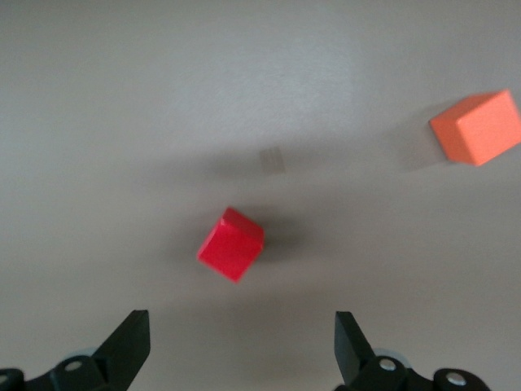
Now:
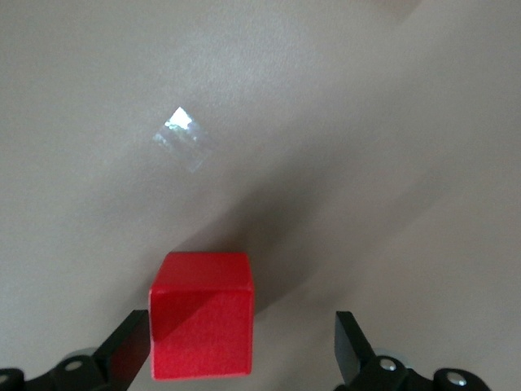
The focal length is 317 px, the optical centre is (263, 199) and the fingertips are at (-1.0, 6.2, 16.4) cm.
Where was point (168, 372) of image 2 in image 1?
[207, 257]
